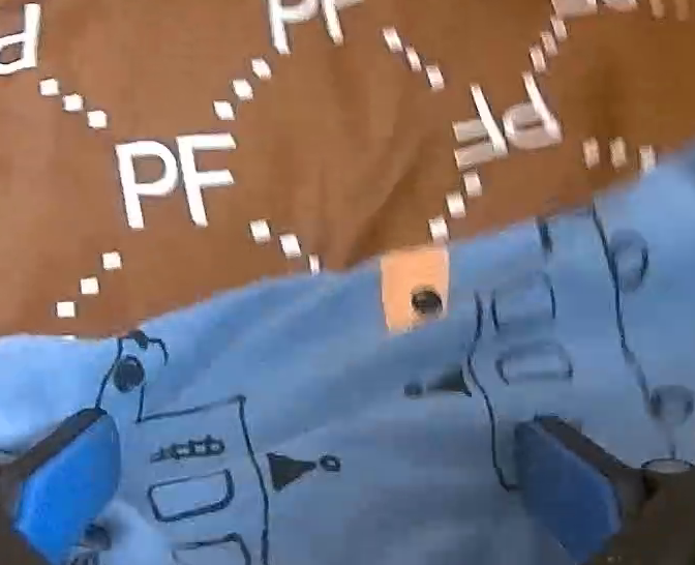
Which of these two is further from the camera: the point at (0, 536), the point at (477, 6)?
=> The point at (477, 6)
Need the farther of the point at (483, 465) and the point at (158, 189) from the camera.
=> The point at (158, 189)
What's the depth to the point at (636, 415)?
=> 6.3 inches
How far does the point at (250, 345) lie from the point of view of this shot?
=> 6.5 inches
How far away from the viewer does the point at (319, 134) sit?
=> 8.5 inches
